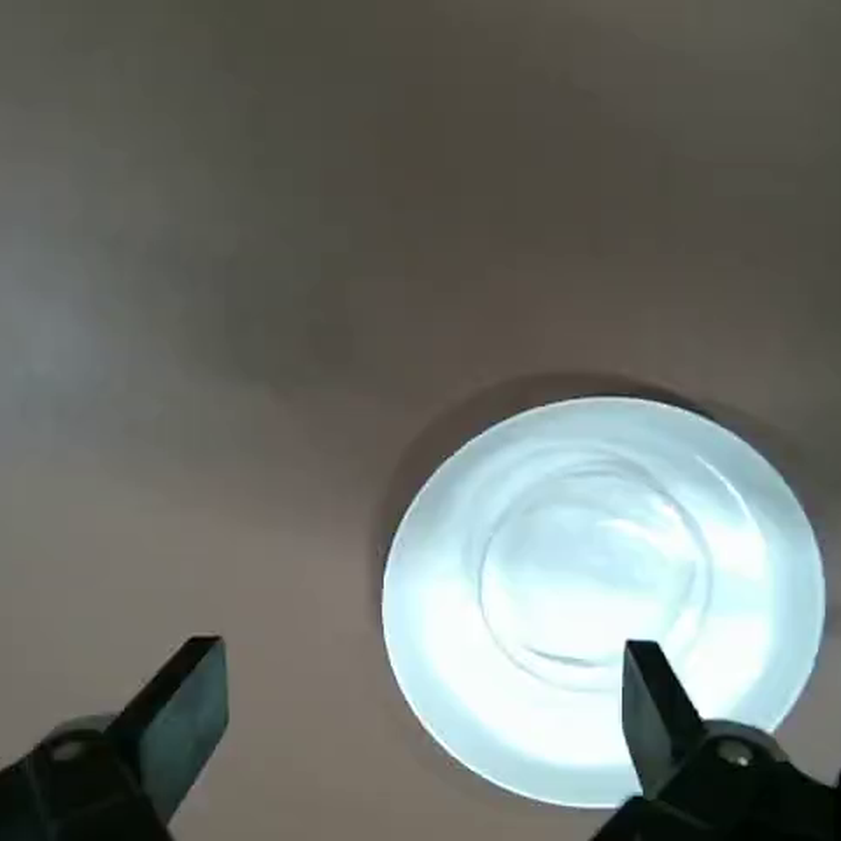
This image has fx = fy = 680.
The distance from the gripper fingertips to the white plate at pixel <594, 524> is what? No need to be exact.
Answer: around 157 mm
